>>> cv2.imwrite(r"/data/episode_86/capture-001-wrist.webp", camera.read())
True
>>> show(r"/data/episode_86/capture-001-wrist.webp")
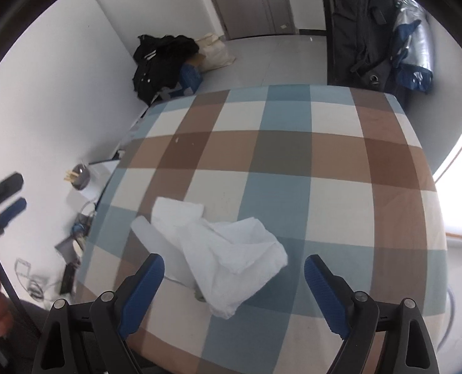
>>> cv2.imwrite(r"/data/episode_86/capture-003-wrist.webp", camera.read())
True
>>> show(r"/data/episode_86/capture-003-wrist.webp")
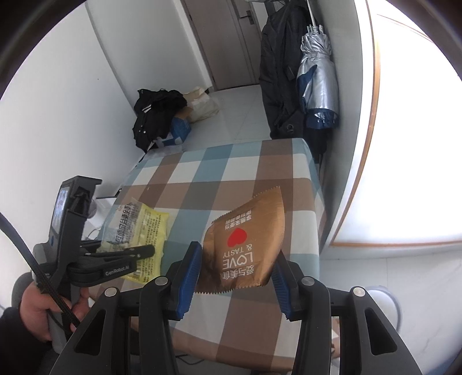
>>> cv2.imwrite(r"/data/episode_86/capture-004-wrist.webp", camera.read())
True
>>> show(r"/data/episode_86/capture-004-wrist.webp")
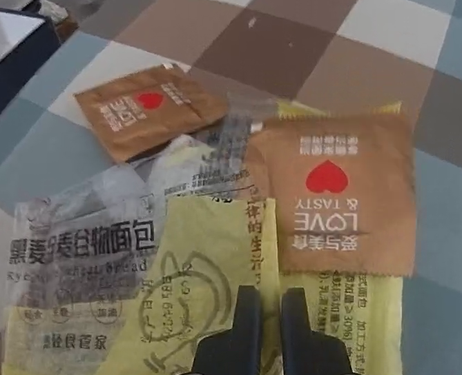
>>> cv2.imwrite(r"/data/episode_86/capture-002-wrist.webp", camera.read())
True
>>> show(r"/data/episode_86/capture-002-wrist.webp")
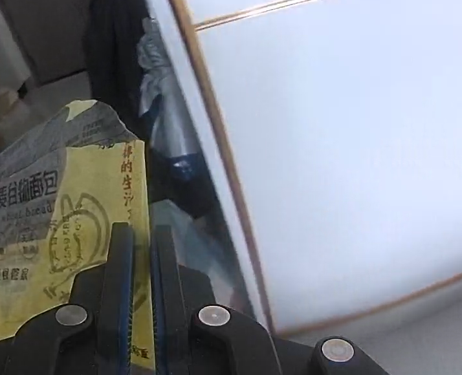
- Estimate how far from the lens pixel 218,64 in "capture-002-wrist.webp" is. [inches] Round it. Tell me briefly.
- 14 inches or so.
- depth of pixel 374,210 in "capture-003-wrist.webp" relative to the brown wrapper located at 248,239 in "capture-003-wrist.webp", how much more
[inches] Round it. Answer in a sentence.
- It's 8 inches farther away.
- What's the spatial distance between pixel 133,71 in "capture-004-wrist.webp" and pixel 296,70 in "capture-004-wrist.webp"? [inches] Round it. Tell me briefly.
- Close to 4 inches.
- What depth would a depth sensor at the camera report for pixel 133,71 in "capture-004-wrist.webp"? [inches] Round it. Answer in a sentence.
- It's 9 inches away.
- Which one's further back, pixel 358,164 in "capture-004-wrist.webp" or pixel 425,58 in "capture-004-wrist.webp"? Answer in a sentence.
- That's pixel 425,58 in "capture-004-wrist.webp".
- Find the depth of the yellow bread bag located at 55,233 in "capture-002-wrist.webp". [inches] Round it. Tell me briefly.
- 5 inches or so.
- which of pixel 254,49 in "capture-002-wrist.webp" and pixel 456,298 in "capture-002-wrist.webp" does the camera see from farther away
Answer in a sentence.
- Pixel 456,298 in "capture-002-wrist.webp" lies farther out.
